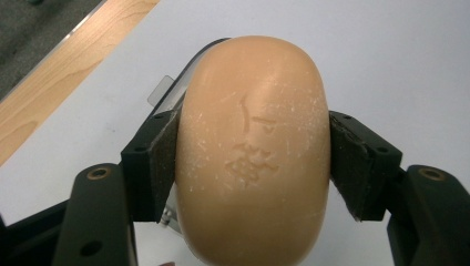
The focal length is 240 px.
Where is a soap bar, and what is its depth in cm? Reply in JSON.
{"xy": [252, 177], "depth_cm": 7.9}
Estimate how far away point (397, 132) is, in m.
0.196
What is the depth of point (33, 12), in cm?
88.6
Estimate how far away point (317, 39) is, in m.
0.217
